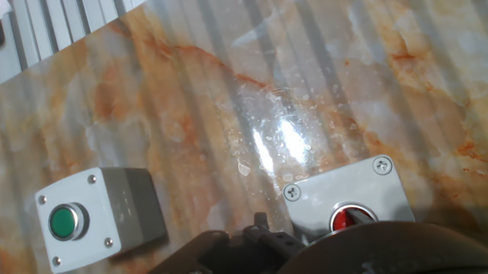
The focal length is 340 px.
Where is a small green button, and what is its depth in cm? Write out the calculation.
Pixel: (62, 221)
Edges: (62, 207), (62, 238)
Size in pixels = 238 - 207 = 31 px
Physical size: about 2.4 cm
Depth = focal length * physical size / size in pixels = 340 * 2.4 / 31 = 26.3 cm
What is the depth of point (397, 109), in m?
0.301
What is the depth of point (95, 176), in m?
0.285
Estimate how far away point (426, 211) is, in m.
0.288
